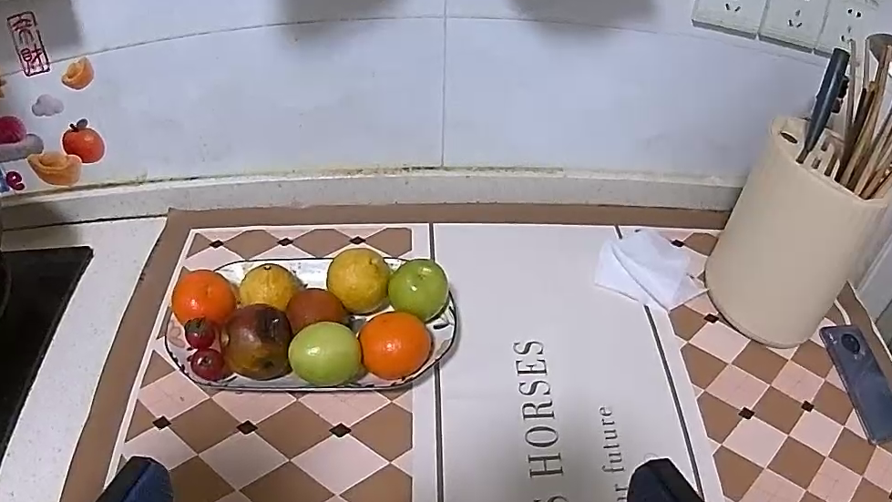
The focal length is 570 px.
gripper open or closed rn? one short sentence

The gripper is open.

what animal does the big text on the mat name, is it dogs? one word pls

Horses

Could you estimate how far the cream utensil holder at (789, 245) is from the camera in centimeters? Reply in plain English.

About 43.8 cm from the camera.

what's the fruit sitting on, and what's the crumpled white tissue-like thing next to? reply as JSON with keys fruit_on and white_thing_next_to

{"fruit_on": "oval plate", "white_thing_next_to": "cream utensil holder"}

